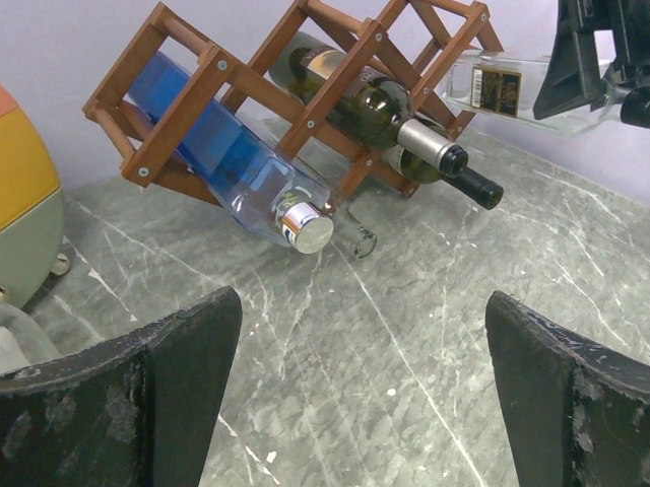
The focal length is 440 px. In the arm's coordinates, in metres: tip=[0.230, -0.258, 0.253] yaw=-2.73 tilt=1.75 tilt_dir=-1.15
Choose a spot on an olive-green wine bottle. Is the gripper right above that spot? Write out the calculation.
Olive-green wine bottle: pixel (373, 114)
Spot straight below the gripper: below the picture
Error right in the picture ~ 0.004 m
Error up in the picture ~ 0.311 m
Picture right, in the arm's axes = (cos(yaw), sin(yaw)) = (cos(-2.73), sin(-2.73)) = (-0.916, -0.400)
Picture up, in the arm's axes = (-sin(yaw), cos(yaw)) = (0.400, -0.916)
Move = error right * picture right + error up * picture up = 0.004 * (-0.916, -0.400) + 0.311 * (0.400, -0.916) = (0.121, -0.286) m
Target = tip + move = (0.230, -0.258) + (0.121, -0.286) = (0.351, -0.544) m
Distance to move = sqrt(0.121**2 + (-0.286)**2) = 0.311 m
Lined up (within 0.02 m)? 0.311 >= 0.02, so no
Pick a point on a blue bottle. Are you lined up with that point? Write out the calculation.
Blue bottle: pixel (268, 192)
Spot straight below the gripper: below the picture
Error right in the picture ~ -0.072 m
Error up in the picture ~ 0.173 m
Picture right, in the arm's axes = (cos(yaw), sin(yaw)) = (cos(-2.73), sin(-2.73)) = (-0.916, -0.400)
Picture up, in the arm's axes = (-sin(yaw), cos(yaw)) = (0.400, -0.916)
Move = error right * picture right + error up * picture up = -0.072 * (-0.916, -0.400) + 0.173 * (0.400, -0.916) = (0.135, -0.130) m
Target = tip + move = (0.230, -0.258) + (0.135, -0.130) = (0.365, -0.388) m
Distance to move = sqrt(0.135**2 + (-0.130)**2) = 0.187 m
Lined up (within 0.02 m)? 0.187 >= 0.02, so no
